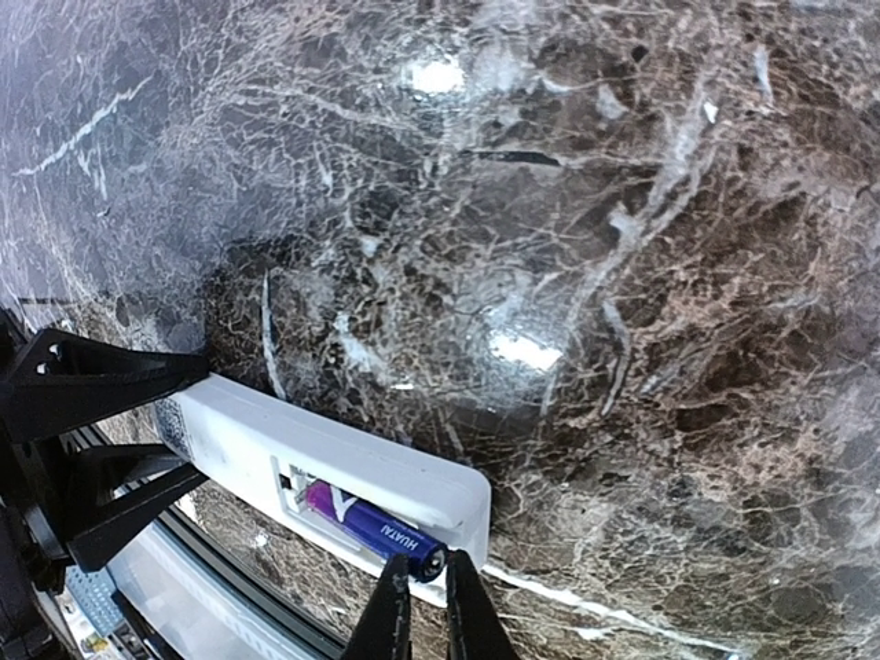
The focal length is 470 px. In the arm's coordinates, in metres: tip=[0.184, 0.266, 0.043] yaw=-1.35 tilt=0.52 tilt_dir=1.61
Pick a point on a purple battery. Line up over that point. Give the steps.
Purple battery: pixel (387, 535)
Where the gripper would land: (432, 564)
Gap right in the image ~ -0.011 m
Gap up in the image ~ 0.004 m
Image right, in the arm's axes = (cos(yaw), sin(yaw)) = (cos(-1.35), sin(-1.35)) = (0.219, -0.976)
Image up, in the arm's axes = (-sin(yaw), cos(yaw)) = (0.976, 0.219)
Move = gap right * image right + gap up * image up = -0.011 * (0.219, -0.976) + 0.004 * (0.976, 0.219) = (0.001, 0.012) m
Goal = tip + move = (0.184, 0.266) + (0.001, 0.012) = (0.185, 0.278) m
Length of the move = sqrt(0.001**2 + 0.012**2) = 0.012 m
Lined up before the move (within 0.02 m)? 0.012 < 0.02, so yes
